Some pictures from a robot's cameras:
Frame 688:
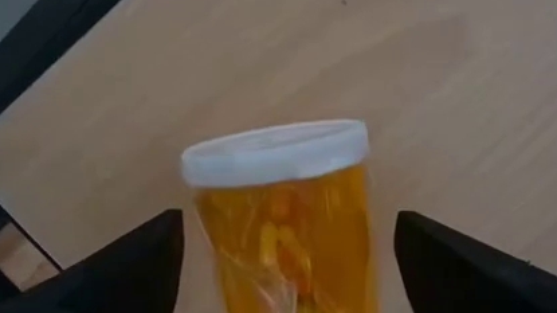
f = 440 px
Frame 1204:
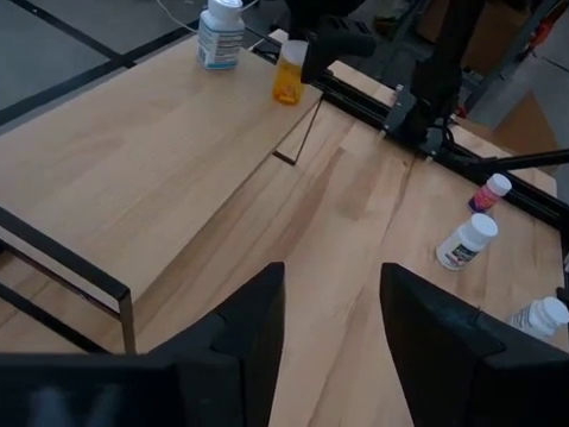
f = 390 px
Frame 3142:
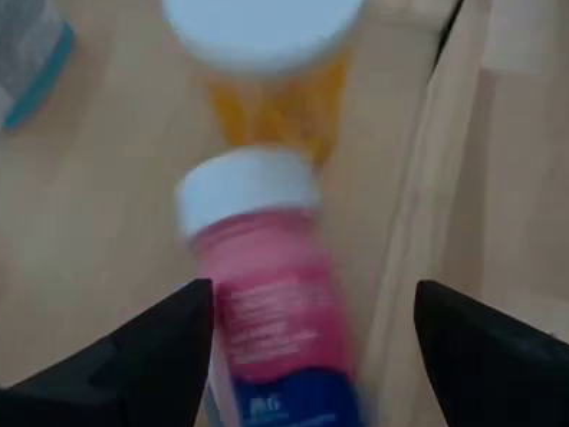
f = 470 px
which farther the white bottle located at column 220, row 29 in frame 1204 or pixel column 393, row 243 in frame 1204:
Pixel column 393, row 243 in frame 1204.
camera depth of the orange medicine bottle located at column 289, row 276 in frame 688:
11.0 cm.
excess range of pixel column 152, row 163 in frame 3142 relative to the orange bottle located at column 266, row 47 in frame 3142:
6.6 cm.
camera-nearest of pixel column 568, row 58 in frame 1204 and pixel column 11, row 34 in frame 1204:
Pixel column 11, row 34 in frame 1204.
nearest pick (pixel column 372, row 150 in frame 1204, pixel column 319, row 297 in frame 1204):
Pixel column 319, row 297 in frame 1204.
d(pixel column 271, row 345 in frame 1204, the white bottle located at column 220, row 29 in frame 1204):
46.4 cm.
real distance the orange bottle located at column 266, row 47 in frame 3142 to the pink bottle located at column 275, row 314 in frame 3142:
5.6 cm.
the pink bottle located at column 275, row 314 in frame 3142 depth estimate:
10.3 cm.
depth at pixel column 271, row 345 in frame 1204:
8.3 cm.
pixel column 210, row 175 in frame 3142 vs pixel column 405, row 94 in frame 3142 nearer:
Pixel column 210, row 175 in frame 3142.
